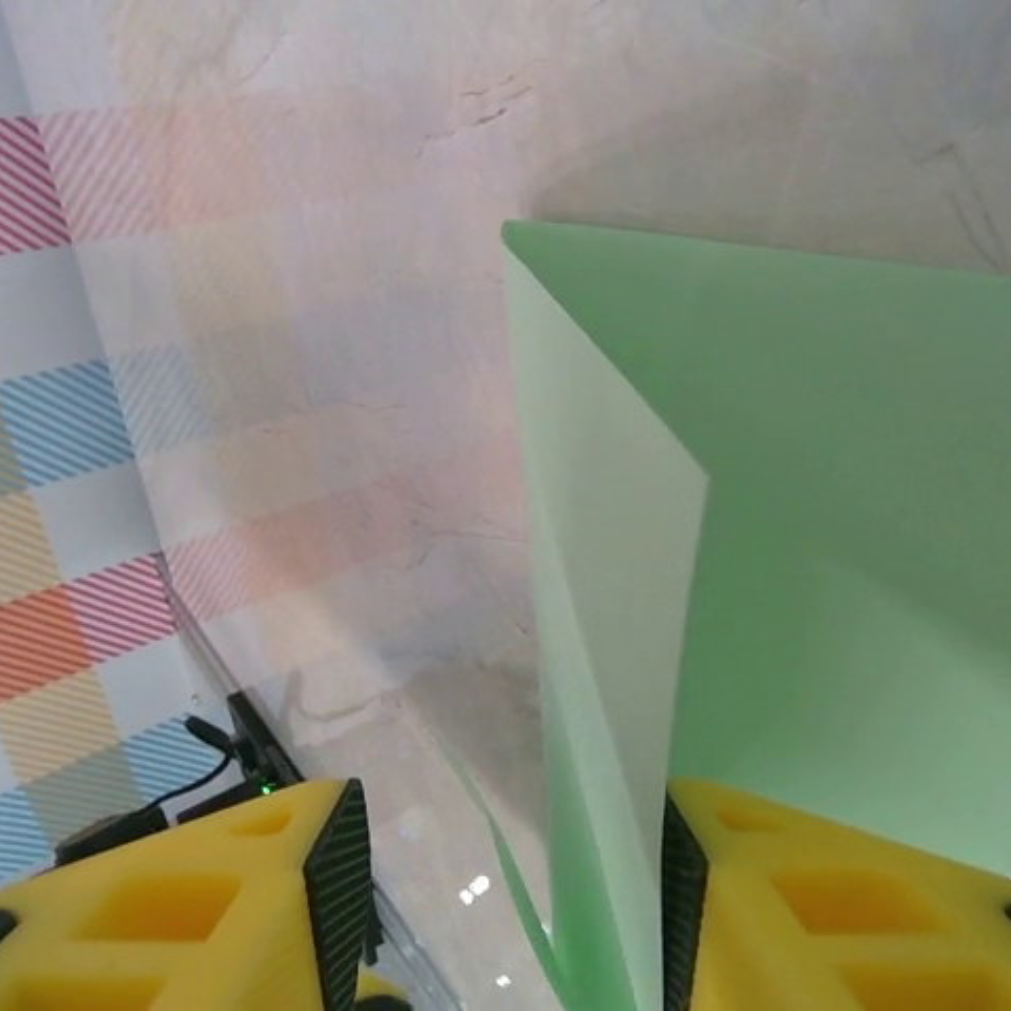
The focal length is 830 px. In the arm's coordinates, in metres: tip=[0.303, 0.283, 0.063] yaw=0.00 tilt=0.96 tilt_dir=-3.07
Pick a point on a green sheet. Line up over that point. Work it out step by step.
Green sheet: at (828, 483)
Where the gripper would land: (799, 644)
Gap right in the picture: about 0.000 m
Gap up in the picture: about 0.026 m
Picture right, in the arm's axes = (cos(yaw), sin(yaw)) = (cos(0.00), sin(0.00)) = (1.000, 0.000)
Picture up, in the arm's axes = (-sin(yaw), cos(yaw)) = (0.000, 1.000)
Move = gap right * picture right + gap up * picture up = 0.000 * (1.000, 0.000) + 0.026 * (0.000, 1.000) = (0.000, 0.026) m
Goal = tip + move = (0.303, 0.283) + (0.000, 0.026) = (0.303, 0.309) m
Distance to move = sqrt(0.000^2 + 0.026^2) = 0.026 m
Lined up to begin with (within 0.02 m)? 0.026 >= 0.02, so no
